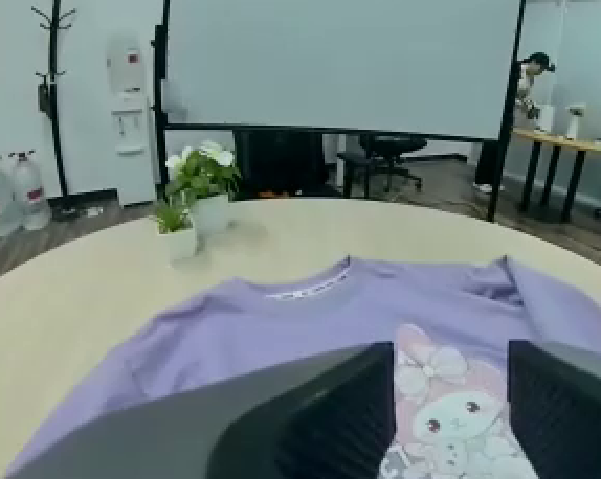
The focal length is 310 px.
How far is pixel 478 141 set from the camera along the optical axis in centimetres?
97.8

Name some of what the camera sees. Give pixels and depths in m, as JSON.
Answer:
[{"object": "white screen", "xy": [348, 15], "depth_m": 0.841}]

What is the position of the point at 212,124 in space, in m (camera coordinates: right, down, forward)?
(-0.299, -0.356, 1.049)

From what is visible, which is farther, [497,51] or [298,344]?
[497,51]

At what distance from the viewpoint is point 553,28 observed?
221.6 centimetres

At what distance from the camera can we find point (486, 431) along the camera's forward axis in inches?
7.78

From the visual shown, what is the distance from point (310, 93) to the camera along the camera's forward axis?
3.189 feet

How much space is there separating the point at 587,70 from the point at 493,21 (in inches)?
107.85

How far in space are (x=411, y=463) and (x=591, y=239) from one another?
8.699 feet

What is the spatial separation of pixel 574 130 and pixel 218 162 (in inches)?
116.09

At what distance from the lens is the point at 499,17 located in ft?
2.476

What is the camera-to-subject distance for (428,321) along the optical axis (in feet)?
1.058

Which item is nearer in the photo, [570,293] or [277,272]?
[570,293]

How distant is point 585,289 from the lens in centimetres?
32.9

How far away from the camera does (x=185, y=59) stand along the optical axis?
96.3 cm

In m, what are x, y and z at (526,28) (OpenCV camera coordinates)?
(2.442, -2.538, 2.529)

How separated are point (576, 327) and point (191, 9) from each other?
3.960 ft

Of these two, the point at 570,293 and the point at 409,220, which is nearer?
the point at 570,293
